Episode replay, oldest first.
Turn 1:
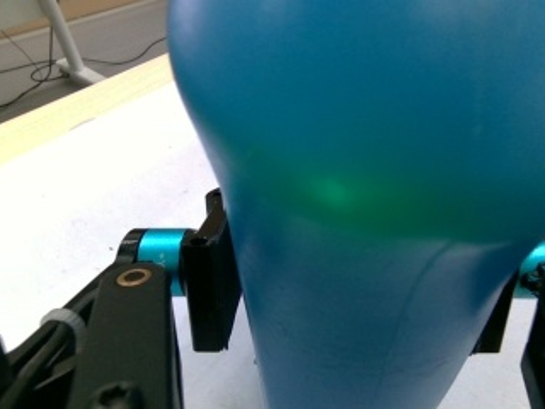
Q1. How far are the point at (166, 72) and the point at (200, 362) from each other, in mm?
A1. 325mm

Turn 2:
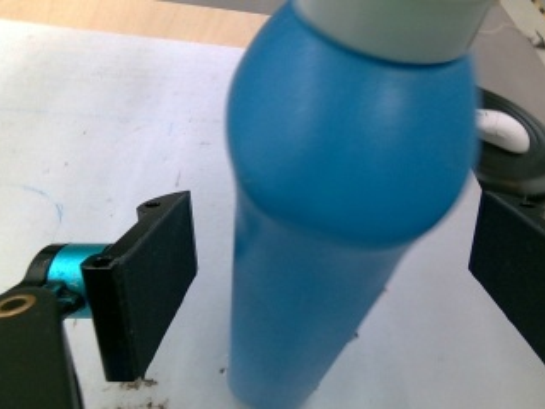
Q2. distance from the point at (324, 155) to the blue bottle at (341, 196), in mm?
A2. 8mm

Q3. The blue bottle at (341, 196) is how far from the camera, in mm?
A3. 65mm

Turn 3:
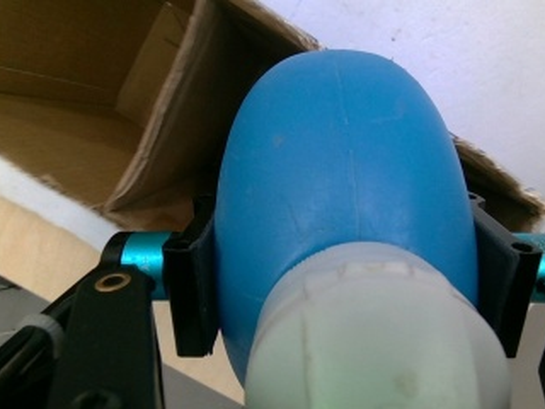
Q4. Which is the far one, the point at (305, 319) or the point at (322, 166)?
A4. the point at (322, 166)

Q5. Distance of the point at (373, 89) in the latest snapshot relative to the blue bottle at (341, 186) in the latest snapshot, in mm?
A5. 28mm

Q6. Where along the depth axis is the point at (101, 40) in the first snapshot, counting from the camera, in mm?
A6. 2070mm

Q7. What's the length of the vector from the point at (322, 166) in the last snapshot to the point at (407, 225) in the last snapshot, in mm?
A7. 22mm

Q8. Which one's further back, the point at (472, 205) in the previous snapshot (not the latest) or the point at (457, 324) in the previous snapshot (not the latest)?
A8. the point at (472, 205) in the previous snapshot (not the latest)

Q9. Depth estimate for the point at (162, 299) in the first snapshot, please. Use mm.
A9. 66mm

